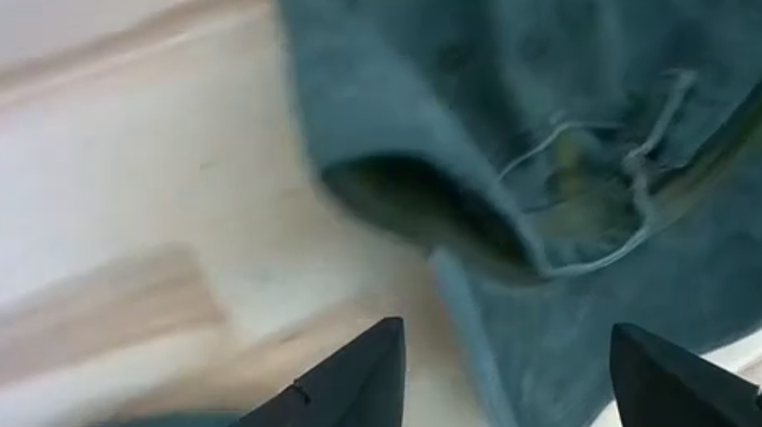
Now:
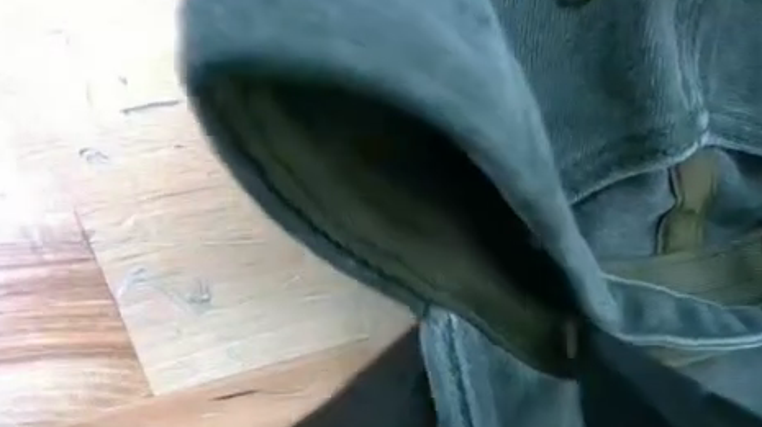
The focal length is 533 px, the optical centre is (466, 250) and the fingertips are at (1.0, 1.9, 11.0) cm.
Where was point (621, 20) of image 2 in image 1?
[488, 71]
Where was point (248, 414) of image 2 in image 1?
[301, 349]
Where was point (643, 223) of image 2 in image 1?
[537, 186]
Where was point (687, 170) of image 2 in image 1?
[557, 147]
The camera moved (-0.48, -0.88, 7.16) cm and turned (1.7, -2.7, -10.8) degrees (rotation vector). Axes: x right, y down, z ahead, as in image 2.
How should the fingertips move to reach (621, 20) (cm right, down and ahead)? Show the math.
In image 1: (488, 71)
Lens distortion: small
Without the rotation = (488, 71) rotated by (-1.7, 2.7, 10.8) degrees = (544, 97)
Disparity in x = 544 - 621 = -77 px
Pixels from centre = 544 - 466 = 78 px
Depth = (focal length · move right - pixels from centre · move ahead) / disparity = (533 · (-0.48) - 78 · 7.16) / (-77) = (-255.84 - 558.48) / (-77) = -814.32 / (-77) = 10.6 cm
Right of the camera = (x - centre x) · depth / focal length = (621 - 466) · 10.6 / 533 = 3.1 cm
Down from the camera = (y - centre y) · depth / focal length = (20 - 250) · 10.6 / 533 = -4.6 cm
Offset = (right, down, depth) - fingertips = (3.1, -4.6, 10.6) - (1.0, 1.9, 11.0) = (2.1, -6.5, -0.4) cm
Between the fingers? no
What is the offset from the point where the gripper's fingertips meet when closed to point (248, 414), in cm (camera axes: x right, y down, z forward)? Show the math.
In image 1: (301, 349)
Lens distortion: small
Without the rotation = (301, 349) rotated by (-1.7, 2.7, 10.8) degrees = (310, 334)
Disparity in y = 334 - 414 = -80 px
Pixels from centre = 334 - 250 = 84 px
Depth = (focal length · move down - pixels from centre · move ahead) / disparity = (533 · (-0.88) - 84 · 7.16) / (-80) = (-469.04 - 601.44) / (-80) = -1070.48 / (-80) = 13.4 cm
Right of the camera = (x - centre x) · depth / focal length = (248 - 466) · 13.4 / 533 = -5.5 cm
Down from the camera = (y - centre y) · depth / focal length = (414 - 250) · 13.4 / 533 = 4.1 cm
Offset = (right, down, depth) - fingertips = (-5.5, 4.1, 13.4) - (1.0, 1.9, 11.0) = (-6.5, 2.2, 2.4) cm
Between the fingers? no
